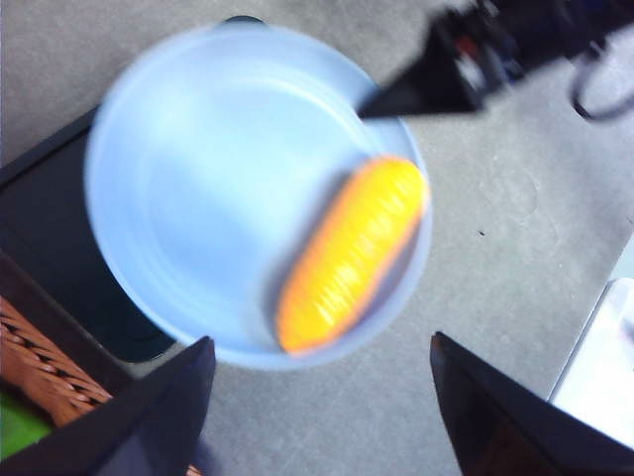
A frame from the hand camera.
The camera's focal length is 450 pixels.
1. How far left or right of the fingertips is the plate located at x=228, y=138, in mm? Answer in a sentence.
To line the gripper up with the plate located at x=228, y=138, it needs to move 61mm left.
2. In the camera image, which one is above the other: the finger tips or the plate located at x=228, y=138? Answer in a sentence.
The plate located at x=228, y=138 appears above the finger tips in the camera image.
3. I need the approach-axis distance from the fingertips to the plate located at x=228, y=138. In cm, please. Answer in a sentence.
To be level with the plate located at x=228, y=138, the gripper must still advance 17.9cm.
